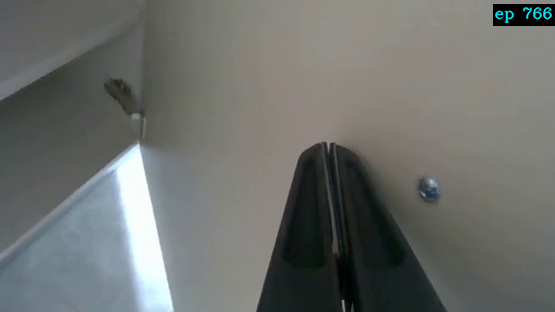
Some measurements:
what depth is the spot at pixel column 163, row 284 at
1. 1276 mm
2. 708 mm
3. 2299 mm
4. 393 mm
2
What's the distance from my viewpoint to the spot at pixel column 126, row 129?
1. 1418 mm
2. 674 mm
2
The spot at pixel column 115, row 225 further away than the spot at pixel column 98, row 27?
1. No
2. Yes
2
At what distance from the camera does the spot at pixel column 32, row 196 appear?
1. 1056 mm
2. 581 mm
2
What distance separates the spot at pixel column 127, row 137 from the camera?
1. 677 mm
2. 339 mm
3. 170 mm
1
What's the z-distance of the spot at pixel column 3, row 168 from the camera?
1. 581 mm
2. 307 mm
1
